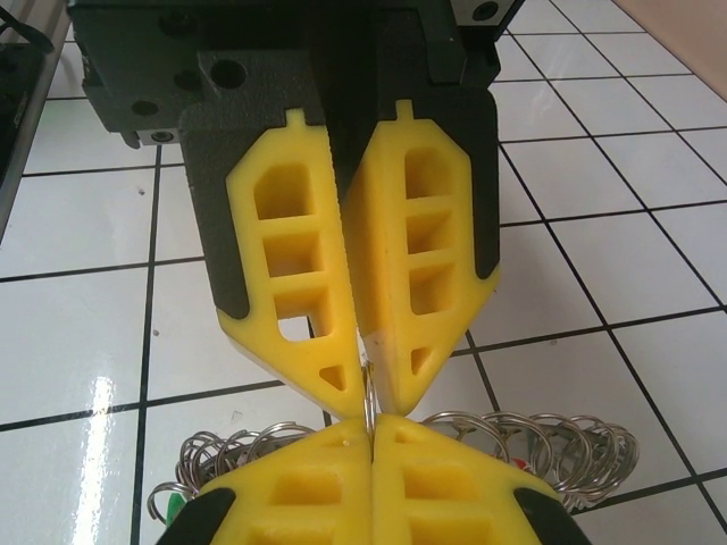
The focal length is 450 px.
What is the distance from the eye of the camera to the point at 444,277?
97 mm

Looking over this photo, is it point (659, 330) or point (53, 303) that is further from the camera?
point (659, 330)

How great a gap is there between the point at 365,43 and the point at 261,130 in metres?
0.03

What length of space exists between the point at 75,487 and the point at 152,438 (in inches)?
1.57

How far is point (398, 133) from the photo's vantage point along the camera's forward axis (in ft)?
0.29

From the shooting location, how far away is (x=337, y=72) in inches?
3.71

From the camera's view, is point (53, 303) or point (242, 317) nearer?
point (242, 317)

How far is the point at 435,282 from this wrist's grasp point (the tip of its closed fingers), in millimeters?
37

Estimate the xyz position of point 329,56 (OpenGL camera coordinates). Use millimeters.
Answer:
(-7, 45, -91)

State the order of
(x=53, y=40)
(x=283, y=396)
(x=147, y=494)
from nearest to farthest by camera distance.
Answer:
(x=147, y=494), (x=283, y=396), (x=53, y=40)

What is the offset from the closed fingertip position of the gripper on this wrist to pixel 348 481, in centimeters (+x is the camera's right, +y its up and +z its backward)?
(-0.4, 0.4, 2.7)

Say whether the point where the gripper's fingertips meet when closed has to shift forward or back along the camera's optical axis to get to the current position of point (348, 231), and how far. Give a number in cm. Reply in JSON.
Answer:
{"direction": "forward", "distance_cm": 1.8}

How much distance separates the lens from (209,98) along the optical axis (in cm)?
8.1

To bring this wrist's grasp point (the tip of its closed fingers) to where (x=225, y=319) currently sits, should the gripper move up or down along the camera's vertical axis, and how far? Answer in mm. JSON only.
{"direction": "up", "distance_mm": 27}

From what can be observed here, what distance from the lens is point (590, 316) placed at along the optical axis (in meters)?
0.31

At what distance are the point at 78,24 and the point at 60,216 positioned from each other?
0.971ft

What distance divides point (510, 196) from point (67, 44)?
1.504 ft

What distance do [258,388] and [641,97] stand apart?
509 mm

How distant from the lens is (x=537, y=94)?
1.556 feet

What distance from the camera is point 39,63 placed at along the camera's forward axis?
42.0 centimetres

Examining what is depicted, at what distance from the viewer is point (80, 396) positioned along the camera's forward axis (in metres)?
0.25

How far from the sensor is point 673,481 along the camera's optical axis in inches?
9.88

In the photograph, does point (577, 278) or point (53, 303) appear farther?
point (577, 278)

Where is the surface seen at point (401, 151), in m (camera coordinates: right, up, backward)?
(0.008, 0.025, -0.089)

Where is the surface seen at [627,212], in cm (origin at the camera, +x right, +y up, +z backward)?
(22.5, 5.5, -37.9)

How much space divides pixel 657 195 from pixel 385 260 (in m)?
0.40

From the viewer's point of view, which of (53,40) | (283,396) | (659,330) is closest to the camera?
(283,396)
